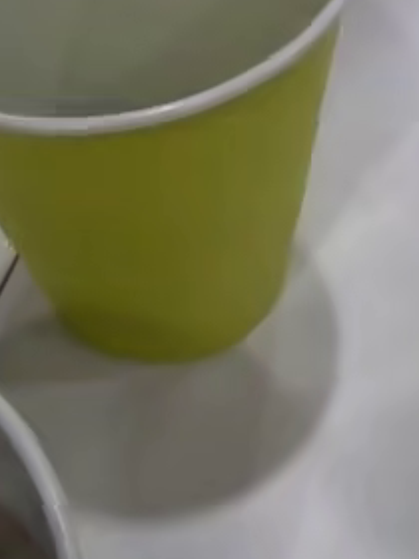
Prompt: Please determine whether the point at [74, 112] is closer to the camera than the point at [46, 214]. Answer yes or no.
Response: No

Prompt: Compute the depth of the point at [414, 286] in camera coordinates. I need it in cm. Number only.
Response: 49.8

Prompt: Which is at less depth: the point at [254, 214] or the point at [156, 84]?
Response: point at [254, 214]

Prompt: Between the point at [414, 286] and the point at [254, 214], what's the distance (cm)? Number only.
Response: 17.6

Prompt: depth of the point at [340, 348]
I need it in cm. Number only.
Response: 47.8

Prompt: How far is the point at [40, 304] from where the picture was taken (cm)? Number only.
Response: 51.0

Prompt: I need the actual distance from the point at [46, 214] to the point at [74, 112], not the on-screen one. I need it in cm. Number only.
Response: 16.3

